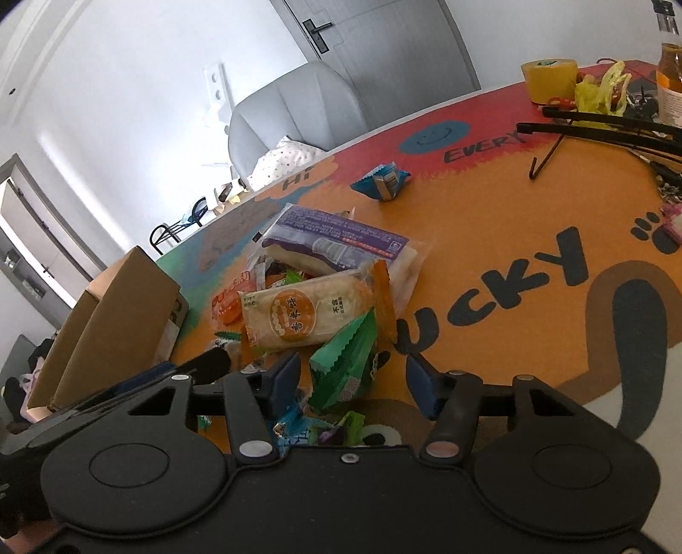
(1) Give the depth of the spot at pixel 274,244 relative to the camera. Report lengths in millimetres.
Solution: Approx. 239mm
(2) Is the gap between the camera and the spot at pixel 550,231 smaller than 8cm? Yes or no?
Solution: No
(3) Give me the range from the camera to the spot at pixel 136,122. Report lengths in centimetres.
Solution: Approx. 166cm
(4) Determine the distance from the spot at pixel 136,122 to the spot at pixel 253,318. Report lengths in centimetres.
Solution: Approx. 236cm
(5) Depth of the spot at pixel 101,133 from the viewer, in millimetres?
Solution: Approx. 1665mm
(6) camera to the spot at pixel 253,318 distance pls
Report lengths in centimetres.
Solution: Approx. 20cm
